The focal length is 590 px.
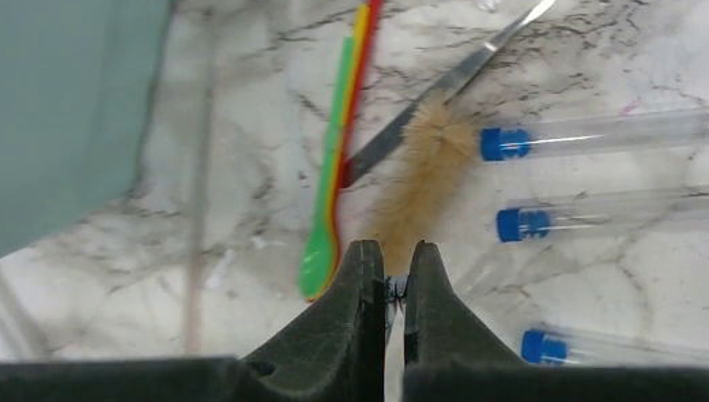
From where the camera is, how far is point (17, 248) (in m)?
0.270

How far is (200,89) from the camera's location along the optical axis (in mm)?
290

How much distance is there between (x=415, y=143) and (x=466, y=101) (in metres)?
0.028

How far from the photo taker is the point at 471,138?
0.212 meters

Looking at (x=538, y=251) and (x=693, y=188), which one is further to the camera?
(x=538, y=251)

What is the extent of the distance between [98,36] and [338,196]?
11.6 centimetres

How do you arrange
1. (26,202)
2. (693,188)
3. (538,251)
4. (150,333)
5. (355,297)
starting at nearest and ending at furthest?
(355,297) < (693,188) < (538,251) < (26,202) < (150,333)

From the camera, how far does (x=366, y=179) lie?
259 millimetres

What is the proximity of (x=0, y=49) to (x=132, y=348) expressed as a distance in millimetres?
216

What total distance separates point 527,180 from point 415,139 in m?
0.047

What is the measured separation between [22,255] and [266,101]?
226 millimetres

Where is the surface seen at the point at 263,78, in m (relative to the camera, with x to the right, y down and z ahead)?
(-0.040, -0.055, 0.270)

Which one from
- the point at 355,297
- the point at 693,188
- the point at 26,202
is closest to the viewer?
the point at 355,297

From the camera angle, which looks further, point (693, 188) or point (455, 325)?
point (693, 188)

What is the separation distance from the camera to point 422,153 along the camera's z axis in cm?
21.8

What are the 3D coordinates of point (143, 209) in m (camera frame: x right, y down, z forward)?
(-0.112, 0.004, 0.333)

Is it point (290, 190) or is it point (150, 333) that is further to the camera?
point (150, 333)

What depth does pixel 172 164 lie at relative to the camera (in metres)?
0.313

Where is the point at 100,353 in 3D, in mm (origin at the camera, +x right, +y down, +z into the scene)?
(-157, 95, 390)

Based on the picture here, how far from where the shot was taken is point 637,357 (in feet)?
0.727

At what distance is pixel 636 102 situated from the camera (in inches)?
7.71

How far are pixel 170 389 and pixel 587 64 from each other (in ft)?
0.653

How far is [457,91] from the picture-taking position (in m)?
0.227
